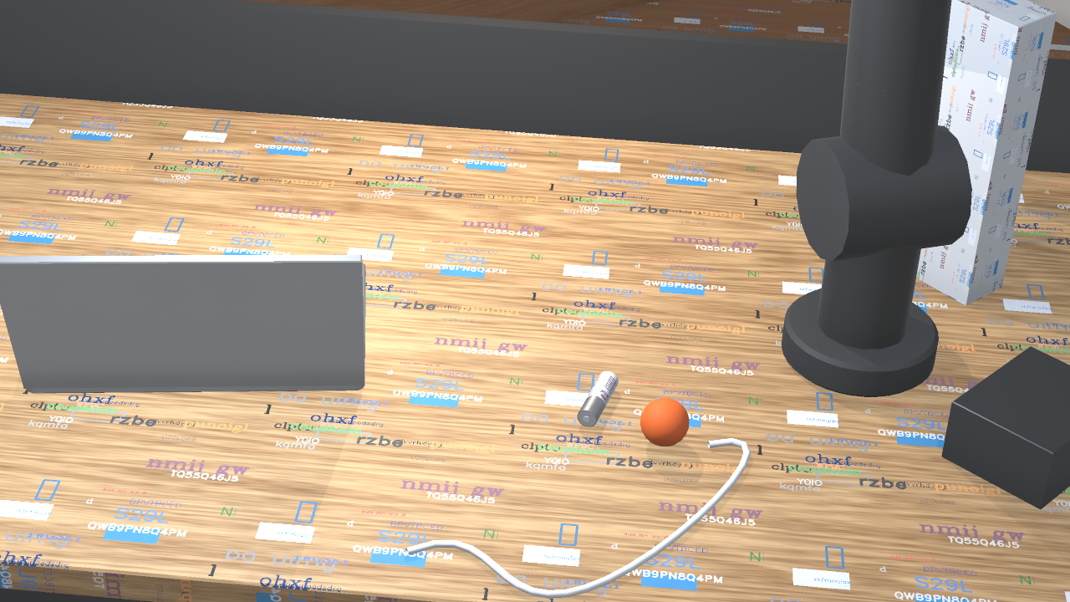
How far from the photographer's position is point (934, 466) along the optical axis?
66.80 inches

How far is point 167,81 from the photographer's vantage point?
2218 mm

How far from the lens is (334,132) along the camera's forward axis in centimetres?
216.8

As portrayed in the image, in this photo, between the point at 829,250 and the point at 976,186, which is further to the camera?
the point at 976,186

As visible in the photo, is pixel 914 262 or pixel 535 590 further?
pixel 914 262

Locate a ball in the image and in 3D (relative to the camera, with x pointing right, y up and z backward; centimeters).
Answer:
(664, 421), at (11.2, -10.4, -167.8)

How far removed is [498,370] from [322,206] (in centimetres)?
34.6

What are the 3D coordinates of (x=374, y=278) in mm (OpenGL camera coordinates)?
(-159, 23, -1918)

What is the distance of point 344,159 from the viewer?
2.118 m

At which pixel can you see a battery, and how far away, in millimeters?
(598, 399), 1731 millimeters

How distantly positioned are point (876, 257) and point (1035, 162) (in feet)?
1.740

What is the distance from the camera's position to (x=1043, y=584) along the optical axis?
1.570 metres

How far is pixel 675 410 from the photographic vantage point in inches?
66.25

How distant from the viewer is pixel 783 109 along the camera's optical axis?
2.170 meters

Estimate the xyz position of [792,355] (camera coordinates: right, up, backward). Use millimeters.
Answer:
(239, -51, -1805)

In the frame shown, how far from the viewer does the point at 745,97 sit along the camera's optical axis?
2.165 meters

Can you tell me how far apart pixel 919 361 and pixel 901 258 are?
0.104 m

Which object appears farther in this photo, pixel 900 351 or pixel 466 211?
pixel 466 211

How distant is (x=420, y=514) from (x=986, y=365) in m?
0.575
